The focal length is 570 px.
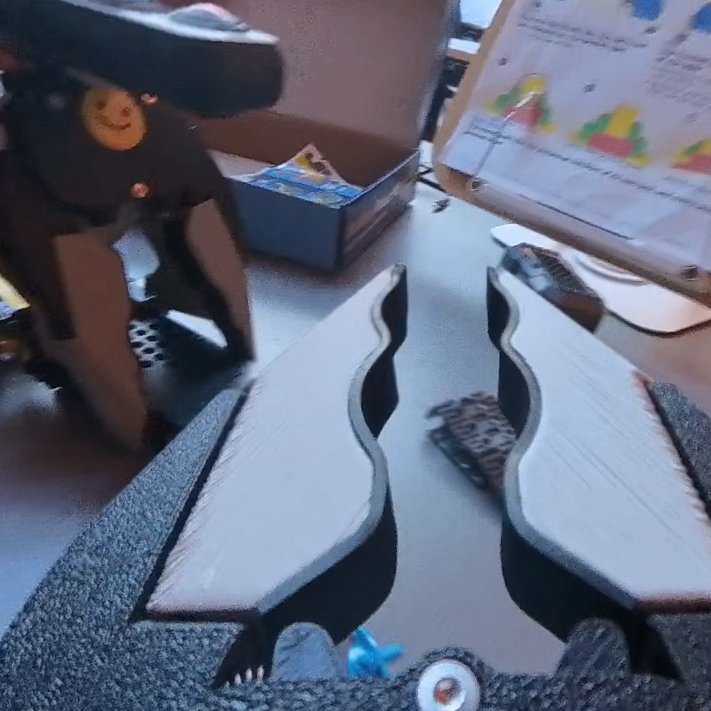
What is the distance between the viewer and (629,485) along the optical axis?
0.073 metres

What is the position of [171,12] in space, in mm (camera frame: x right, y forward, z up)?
(-60, 201, 117)

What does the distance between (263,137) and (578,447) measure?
0.659 metres

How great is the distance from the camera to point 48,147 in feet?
0.764

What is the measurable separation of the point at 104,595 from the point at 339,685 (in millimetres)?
31

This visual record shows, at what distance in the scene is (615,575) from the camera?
6.3 centimetres

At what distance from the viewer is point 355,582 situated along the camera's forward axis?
2.81 inches

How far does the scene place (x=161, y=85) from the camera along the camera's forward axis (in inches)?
7.78

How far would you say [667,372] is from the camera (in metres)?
0.386

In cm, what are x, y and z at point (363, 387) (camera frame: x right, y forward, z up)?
(0.3, 9.7, -0.5)

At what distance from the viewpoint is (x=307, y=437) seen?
88 mm

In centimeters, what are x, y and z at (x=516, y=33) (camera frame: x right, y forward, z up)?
(14.4, 46.9, 28.4)

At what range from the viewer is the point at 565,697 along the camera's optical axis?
0.165 feet

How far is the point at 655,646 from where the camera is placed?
0.189 ft

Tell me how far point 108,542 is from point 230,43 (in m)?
0.165
